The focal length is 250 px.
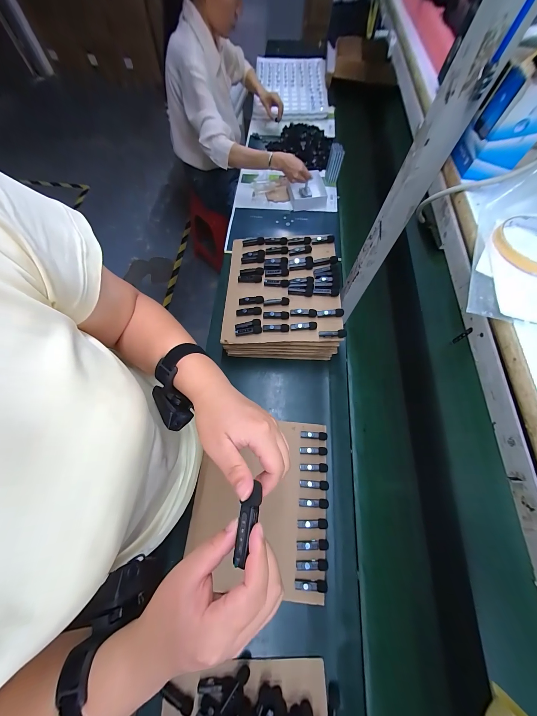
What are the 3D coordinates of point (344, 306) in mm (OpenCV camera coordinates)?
(196, -133, 635)

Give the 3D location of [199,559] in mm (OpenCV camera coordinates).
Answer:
(-57, 168, 205)

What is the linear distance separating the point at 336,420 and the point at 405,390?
229 mm

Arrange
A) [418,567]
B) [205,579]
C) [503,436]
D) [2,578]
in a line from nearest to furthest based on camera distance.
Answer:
1. [2,578]
2. [205,579]
3. [503,436]
4. [418,567]

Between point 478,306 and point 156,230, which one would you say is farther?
point 156,230

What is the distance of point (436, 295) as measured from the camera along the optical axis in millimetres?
842

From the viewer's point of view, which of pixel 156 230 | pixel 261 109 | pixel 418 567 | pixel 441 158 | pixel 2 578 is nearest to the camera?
pixel 2 578

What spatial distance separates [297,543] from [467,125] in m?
0.740

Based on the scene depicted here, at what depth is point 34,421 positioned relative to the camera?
0.168 metres

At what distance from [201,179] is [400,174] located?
3.749 ft

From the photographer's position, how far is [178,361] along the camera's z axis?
0.294 m

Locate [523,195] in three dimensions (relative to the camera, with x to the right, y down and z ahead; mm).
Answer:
(302, -193, 293)

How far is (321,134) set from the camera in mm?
1034

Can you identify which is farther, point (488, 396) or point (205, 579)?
point (488, 396)

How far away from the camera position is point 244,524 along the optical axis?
0.700 feet

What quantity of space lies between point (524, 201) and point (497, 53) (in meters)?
0.149

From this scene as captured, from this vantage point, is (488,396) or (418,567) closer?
(488,396)

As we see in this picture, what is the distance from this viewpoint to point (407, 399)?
71.2 centimetres

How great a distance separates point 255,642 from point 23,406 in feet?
2.039

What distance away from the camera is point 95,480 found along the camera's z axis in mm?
202

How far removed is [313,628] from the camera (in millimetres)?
480

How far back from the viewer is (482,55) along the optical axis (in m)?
0.248

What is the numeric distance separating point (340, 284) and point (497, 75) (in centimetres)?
39.1
